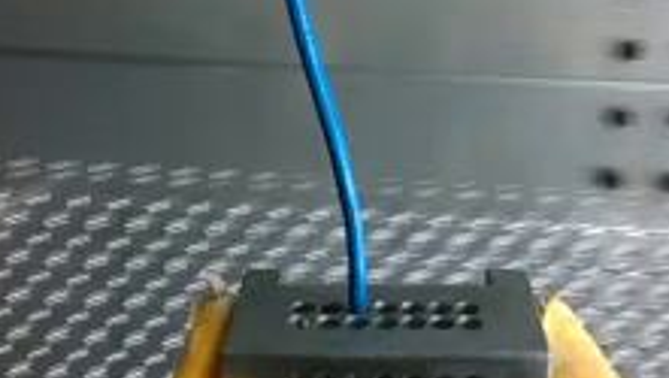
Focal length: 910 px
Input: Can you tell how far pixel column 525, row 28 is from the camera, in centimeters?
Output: 42
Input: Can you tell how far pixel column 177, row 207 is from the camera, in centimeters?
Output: 45
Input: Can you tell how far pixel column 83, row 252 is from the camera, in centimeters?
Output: 46
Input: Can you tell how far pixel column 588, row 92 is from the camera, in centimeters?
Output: 42
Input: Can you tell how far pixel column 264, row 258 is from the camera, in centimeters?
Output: 45
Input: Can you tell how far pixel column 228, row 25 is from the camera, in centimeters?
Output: 43
